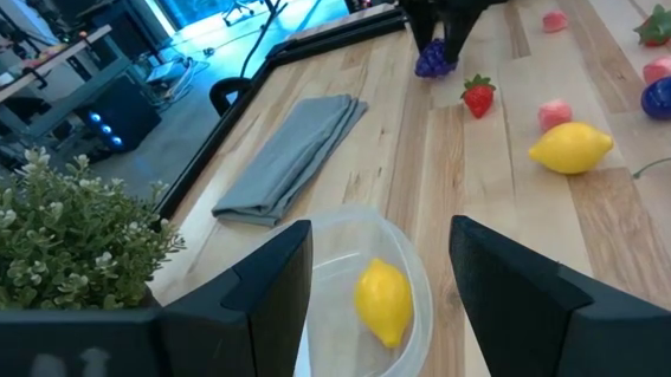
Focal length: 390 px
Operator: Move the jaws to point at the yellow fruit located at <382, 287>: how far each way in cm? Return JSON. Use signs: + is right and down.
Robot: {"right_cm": 1.7, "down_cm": 11.6}
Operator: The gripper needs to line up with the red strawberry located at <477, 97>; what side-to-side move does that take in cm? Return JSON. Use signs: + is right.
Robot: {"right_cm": 14.1}
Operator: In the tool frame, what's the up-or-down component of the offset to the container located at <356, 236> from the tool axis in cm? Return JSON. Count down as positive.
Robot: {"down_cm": 13.8}
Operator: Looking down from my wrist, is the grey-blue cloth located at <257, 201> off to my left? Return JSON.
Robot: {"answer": true}
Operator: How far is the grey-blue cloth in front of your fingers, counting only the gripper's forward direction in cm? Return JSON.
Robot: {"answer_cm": 30.6}
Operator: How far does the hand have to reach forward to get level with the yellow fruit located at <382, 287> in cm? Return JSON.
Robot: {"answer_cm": 12.8}
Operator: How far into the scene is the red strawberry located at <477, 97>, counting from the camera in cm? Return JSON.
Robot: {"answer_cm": 43.6}
